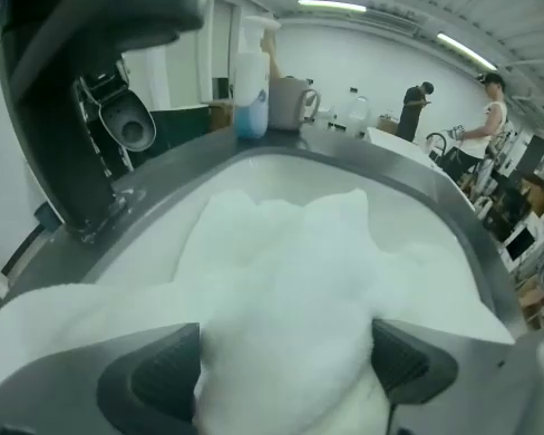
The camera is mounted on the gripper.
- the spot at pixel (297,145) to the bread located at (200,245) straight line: no bread in this image
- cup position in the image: (289,103)
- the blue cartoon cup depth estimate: not in view
